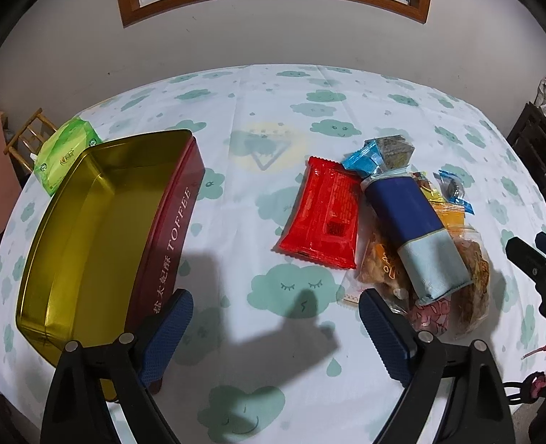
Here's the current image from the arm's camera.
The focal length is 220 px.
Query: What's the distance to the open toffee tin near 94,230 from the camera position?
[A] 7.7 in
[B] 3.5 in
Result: [A] 7.7 in
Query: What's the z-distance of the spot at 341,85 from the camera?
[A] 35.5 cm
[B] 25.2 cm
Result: [A] 35.5 cm
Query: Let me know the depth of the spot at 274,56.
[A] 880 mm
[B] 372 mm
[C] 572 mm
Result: [A] 880 mm
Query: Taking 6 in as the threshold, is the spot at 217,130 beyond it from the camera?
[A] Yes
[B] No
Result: [A] Yes
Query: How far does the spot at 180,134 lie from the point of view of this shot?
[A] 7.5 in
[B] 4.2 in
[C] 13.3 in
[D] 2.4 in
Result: [A] 7.5 in
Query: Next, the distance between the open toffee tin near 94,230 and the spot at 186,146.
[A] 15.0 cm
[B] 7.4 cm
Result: [A] 15.0 cm
